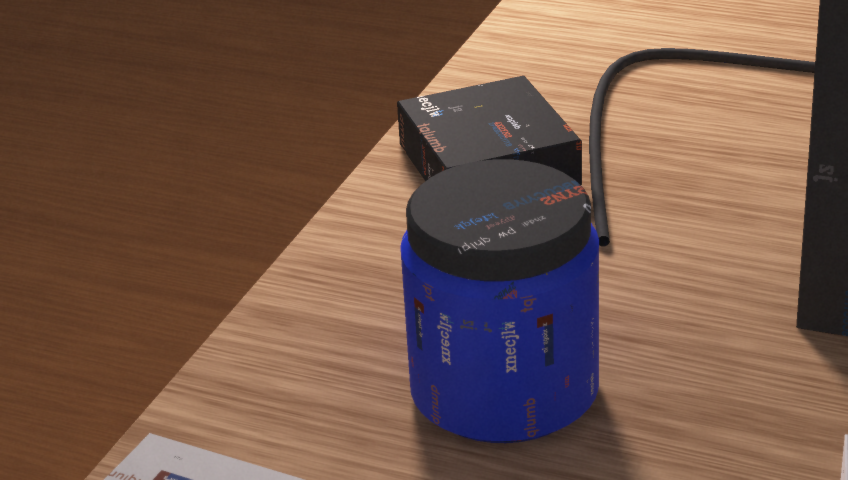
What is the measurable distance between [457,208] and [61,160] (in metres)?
2.024

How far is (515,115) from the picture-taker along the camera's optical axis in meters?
0.958

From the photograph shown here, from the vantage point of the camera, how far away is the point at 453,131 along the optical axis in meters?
0.946

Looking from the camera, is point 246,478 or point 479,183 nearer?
point 246,478

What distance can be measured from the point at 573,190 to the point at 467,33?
2255mm

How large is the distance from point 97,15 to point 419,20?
0.568m

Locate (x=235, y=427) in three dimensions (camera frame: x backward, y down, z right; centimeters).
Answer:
(-78.7, 8.2, -8.3)

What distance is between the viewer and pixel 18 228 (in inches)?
99.45

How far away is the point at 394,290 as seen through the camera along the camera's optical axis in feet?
2.862

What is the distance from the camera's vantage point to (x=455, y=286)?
72.6 centimetres

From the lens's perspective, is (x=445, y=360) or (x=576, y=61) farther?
(x=576, y=61)

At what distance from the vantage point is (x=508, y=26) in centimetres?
111.5

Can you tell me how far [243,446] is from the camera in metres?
0.776

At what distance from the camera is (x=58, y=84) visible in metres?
2.902

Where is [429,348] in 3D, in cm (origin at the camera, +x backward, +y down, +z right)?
(-75.1, 4.6, 0.2)

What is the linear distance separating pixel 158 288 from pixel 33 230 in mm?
255

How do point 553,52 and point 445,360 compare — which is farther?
point 553,52
